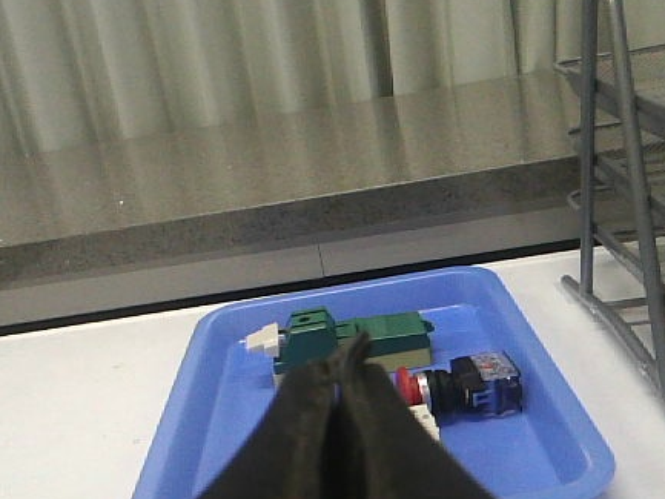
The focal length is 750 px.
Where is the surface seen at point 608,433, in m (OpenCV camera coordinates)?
(0.166, 0.111, 0.457)

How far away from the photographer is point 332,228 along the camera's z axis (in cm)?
74.3

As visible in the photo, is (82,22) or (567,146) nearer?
(567,146)

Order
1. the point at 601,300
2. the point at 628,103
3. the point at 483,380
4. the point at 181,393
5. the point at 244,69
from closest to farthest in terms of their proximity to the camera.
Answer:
the point at 628,103, the point at 483,380, the point at 181,393, the point at 601,300, the point at 244,69

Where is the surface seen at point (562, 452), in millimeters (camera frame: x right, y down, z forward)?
(128, 113, 423)

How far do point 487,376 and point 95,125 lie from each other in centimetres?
102.3

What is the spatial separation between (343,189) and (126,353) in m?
0.256

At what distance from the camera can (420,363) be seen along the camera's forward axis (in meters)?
0.566

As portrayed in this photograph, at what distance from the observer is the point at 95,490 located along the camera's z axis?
49.6 cm

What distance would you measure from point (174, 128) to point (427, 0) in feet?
1.585

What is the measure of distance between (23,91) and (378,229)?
2.641 ft

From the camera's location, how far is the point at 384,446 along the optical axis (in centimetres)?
9.1

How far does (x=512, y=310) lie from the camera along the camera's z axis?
569 mm

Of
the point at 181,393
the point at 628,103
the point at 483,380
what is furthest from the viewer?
the point at 181,393

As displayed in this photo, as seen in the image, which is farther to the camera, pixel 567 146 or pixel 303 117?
pixel 303 117

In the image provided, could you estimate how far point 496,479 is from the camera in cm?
43.3

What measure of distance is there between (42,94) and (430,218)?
2.679 feet

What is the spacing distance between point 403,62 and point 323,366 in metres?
1.183

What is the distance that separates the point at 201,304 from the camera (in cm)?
77.8

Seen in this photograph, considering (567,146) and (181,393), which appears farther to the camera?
(567,146)

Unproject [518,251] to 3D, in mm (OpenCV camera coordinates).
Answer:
(185, 1, 752)

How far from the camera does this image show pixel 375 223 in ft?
2.431

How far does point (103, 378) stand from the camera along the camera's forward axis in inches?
25.61
